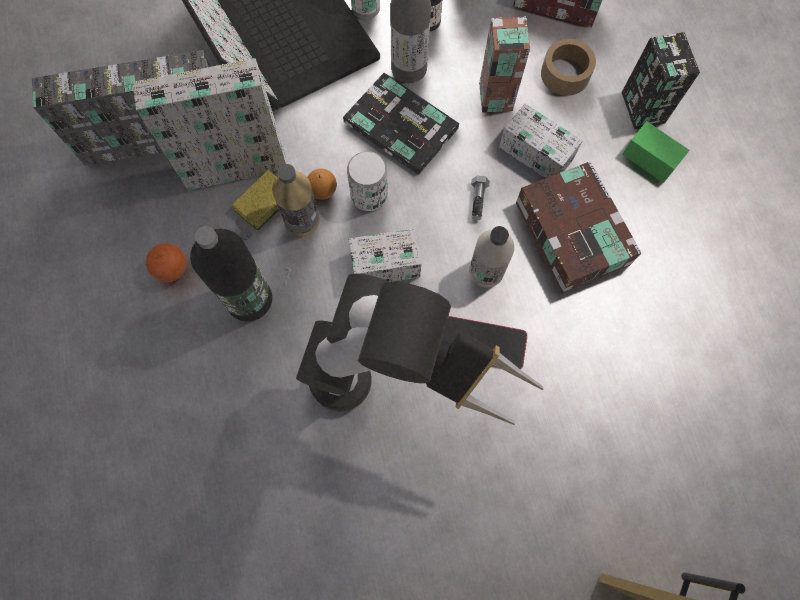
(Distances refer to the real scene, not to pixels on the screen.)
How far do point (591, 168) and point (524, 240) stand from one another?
0.599ft

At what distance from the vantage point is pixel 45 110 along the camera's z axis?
1207 mm

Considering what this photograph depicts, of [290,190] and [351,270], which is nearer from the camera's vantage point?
[290,190]

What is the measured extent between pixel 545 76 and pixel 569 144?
0.20 metres

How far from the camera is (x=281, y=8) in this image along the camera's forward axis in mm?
1487

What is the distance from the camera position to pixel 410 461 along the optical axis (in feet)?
4.01

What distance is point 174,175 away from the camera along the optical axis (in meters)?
1.39

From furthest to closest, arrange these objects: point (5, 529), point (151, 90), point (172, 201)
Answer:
point (172, 201) → point (5, 529) → point (151, 90)

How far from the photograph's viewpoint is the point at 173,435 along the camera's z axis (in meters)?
1.23

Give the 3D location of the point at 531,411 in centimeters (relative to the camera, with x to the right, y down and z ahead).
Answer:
(23.6, 20.0, 124.8)

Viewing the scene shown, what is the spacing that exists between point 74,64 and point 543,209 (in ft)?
3.33

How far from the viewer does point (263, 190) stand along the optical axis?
134.4cm

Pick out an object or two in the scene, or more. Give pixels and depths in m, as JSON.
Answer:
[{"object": "bolt", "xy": [479, 195], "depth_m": 1.346}]

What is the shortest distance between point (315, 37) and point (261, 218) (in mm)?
430

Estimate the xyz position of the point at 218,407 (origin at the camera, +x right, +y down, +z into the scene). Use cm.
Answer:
(-32.5, 19.3, 124.9)

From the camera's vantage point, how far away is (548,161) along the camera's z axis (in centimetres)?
132.8

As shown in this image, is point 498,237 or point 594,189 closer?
point 498,237

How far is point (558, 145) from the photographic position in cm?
132.3
